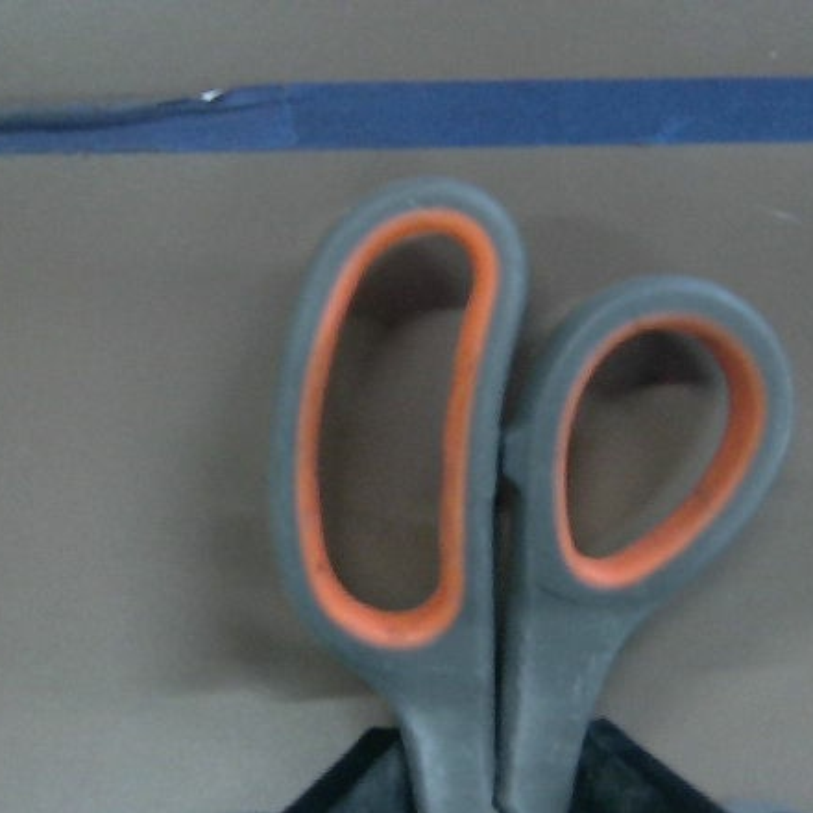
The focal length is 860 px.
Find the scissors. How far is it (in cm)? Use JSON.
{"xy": [494, 693], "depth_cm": 12.9}
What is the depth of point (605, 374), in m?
0.135
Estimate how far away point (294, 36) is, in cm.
13.0
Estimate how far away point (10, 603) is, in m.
0.141
